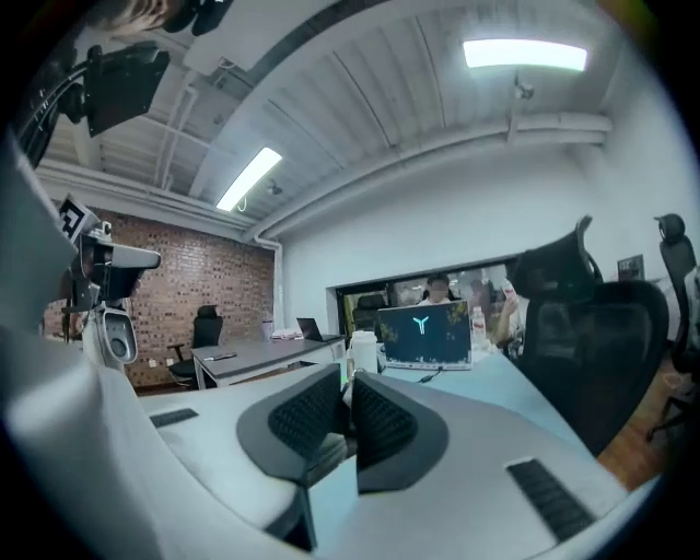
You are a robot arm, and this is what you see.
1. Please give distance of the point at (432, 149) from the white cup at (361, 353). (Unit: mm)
My estimate is 1858 mm.
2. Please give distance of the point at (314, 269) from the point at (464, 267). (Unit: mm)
My estimate is 2040 mm.
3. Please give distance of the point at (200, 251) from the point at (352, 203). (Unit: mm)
My estimate is 2330 mm.
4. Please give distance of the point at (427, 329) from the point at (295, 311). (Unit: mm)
My estimate is 2323 mm.
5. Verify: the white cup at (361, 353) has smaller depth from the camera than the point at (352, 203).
yes
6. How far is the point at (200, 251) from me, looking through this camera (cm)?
I'd say 186.8 cm.
